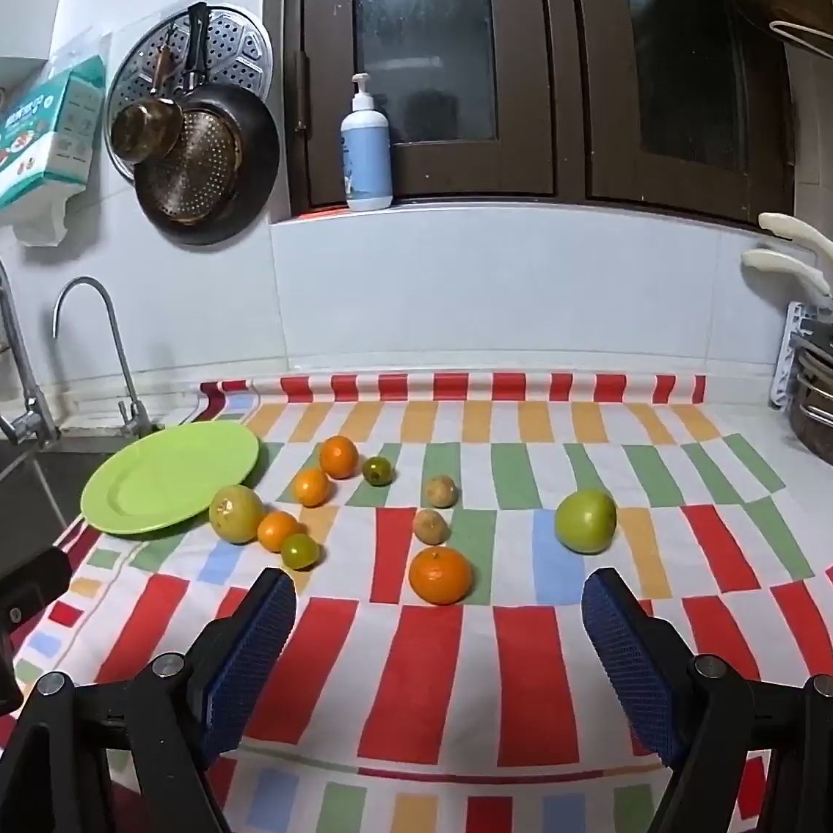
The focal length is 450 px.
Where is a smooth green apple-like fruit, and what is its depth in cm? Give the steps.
Position in the image: (584, 521)
Opposite edges: (586, 489), (586, 555)
Span in the image = 555 - 489 = 66 px
Real span ~ 4.9 cm
Depth = focal length * real span / span in the image = 450 * 4.9 / 66 = 33.4 cm
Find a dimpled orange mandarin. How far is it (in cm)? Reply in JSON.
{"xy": [441, 575], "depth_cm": 29.0}
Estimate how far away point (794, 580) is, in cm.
27.4
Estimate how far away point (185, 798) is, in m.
0.042
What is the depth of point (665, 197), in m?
0.505
